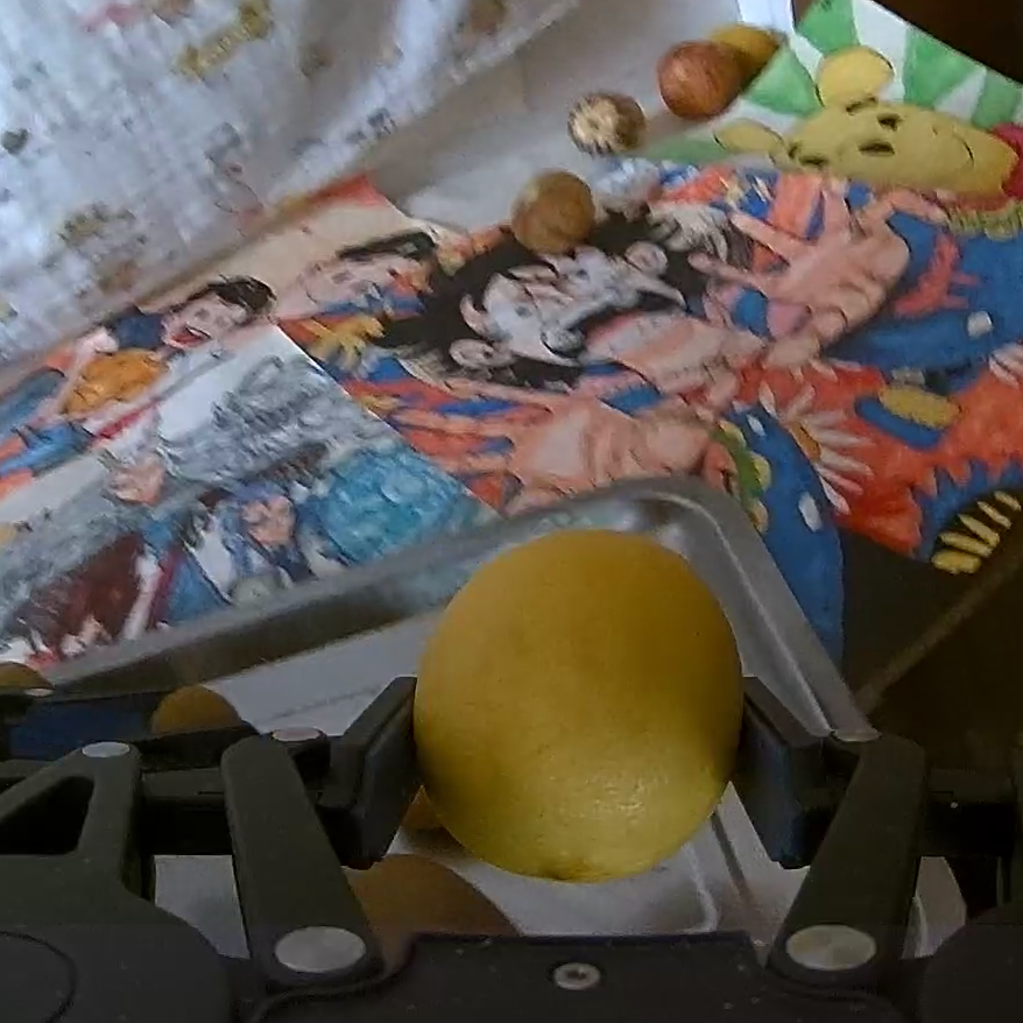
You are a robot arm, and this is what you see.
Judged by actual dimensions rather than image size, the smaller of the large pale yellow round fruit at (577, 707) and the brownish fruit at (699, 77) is the large pale yellow round fruit.
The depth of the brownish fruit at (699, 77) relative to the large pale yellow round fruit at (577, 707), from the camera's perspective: farther.
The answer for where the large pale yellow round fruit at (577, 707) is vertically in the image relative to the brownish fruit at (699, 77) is down.
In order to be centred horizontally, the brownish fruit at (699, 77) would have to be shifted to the left.
